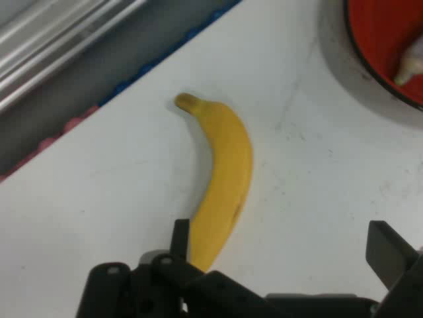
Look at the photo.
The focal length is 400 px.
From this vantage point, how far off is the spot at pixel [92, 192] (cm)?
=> approximately 41.2 centimeters
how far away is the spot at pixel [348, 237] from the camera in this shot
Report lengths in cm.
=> approximately 38.4 centimeters
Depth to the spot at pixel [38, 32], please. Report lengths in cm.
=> approximately 40.2 centimeters
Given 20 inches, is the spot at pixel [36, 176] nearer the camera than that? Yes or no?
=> yes
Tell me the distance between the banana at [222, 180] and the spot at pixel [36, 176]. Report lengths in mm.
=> approximately 196 millimeters
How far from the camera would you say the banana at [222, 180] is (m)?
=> approximately 0.382 meters
